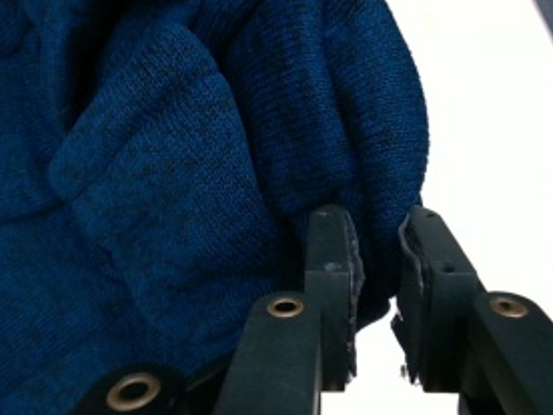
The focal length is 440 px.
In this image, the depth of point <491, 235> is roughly 276 mm.
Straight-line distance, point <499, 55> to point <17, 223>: 327 mm.
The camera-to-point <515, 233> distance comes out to 281 mm.
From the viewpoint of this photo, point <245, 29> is 109 mm away.
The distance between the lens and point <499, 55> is 316 mm.
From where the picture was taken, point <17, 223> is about 186 mm away.
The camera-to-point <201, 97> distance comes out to 102 mm.
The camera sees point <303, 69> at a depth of 97 mm.
